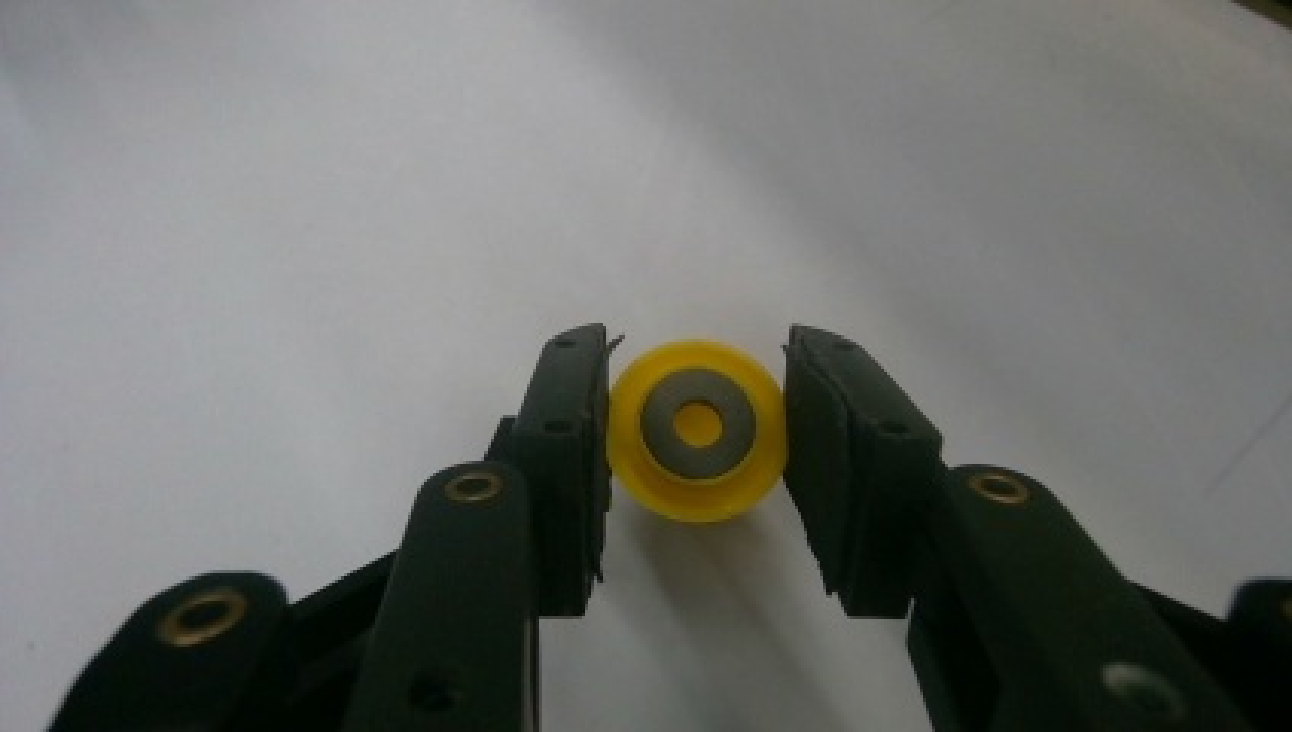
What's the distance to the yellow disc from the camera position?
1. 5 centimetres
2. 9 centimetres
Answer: 2. 9 centimetres
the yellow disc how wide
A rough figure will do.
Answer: 2 centimetres
